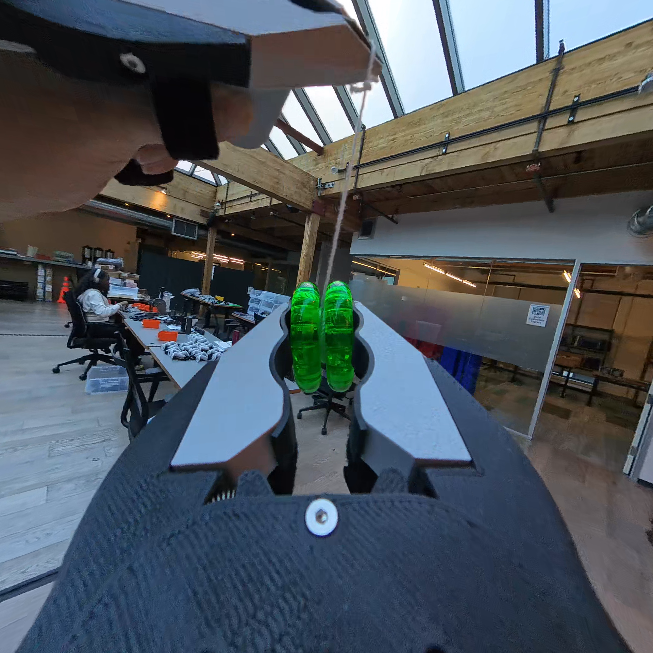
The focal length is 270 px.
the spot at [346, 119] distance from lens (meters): 4.52
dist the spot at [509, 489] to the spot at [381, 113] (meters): 5.30
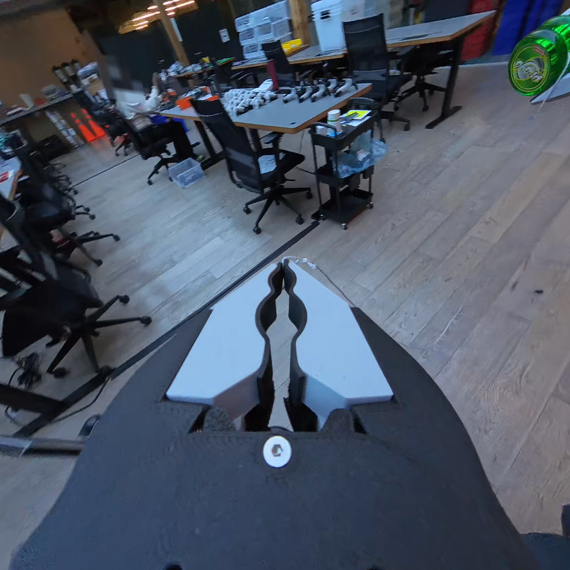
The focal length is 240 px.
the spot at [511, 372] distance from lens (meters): 1.04
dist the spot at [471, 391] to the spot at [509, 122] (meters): 2.80
